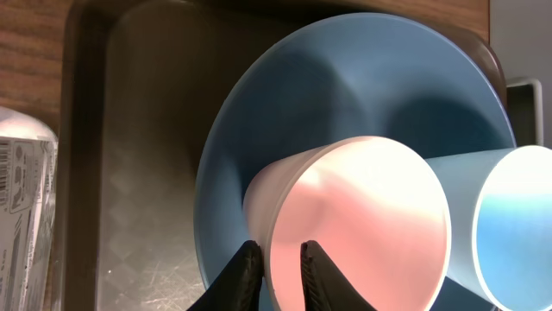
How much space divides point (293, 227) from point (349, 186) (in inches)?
1.57

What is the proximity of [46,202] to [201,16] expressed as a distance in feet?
0.416

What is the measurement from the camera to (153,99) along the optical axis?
0.519ft

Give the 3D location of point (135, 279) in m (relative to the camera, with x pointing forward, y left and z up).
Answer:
(0.155, 0.079, -0.069)

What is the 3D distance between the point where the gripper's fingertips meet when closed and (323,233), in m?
0.069

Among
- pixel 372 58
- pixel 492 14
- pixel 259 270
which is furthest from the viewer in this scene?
pixel 492 14

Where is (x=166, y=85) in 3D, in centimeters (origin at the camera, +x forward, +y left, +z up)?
(16.0, 6.4, 4.1)

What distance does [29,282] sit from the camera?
120 mm

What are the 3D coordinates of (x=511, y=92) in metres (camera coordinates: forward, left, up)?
(0.223, -0.188, 0.051)

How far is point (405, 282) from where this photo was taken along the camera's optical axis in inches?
4.72

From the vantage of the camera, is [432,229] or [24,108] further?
[24,108]

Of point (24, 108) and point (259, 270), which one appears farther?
point (24, 108)

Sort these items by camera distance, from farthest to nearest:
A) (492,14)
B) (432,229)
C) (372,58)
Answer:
(492,14)
(372,58)
(432,229)

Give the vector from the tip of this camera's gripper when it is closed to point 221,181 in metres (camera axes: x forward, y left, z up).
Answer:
(0.044, 0.027, 0.021)

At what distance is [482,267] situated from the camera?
15.1 cm

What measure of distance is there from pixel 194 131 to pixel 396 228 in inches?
4.73

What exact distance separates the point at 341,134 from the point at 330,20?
0.078 metres

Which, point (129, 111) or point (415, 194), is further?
point (129, 111)

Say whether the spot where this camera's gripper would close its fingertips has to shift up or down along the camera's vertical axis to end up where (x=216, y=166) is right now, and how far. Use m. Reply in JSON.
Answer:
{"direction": "up", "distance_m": 0.029}

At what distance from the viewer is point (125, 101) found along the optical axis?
154 millimetres

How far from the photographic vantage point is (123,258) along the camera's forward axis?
15.3 centimetres

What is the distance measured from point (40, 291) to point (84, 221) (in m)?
0.034

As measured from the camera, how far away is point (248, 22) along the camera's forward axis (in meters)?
0.175

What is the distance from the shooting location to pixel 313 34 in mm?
137

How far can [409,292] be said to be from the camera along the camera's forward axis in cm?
11.6

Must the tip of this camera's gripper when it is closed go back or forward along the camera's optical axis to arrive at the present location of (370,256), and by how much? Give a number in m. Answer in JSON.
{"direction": "forward", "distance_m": 0.042}

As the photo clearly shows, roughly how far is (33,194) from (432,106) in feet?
0.747
